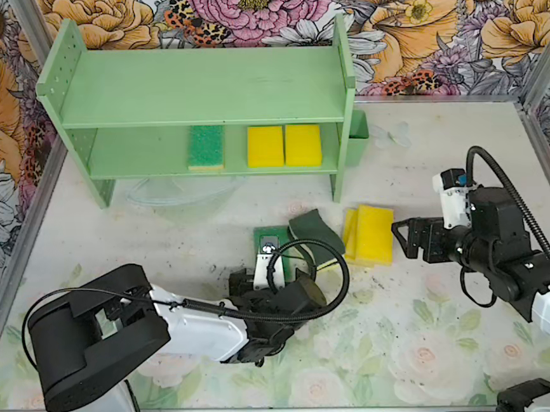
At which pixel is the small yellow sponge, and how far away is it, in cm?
(265, 144), 95.1 cm
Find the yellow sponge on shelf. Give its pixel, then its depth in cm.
(303, 141), 95.6 cm
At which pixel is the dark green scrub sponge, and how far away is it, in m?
(310, 222), 0.962 m
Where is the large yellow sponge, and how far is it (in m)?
(368, 243), 0.916 m
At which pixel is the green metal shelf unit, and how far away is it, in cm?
(115, 129), 101.3 cm
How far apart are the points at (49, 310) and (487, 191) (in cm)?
56.4
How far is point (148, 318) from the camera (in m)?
0.470
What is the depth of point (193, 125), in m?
0.997
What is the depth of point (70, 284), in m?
0.922
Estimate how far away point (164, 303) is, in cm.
50.9
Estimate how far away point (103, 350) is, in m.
0.456
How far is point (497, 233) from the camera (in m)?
0.641
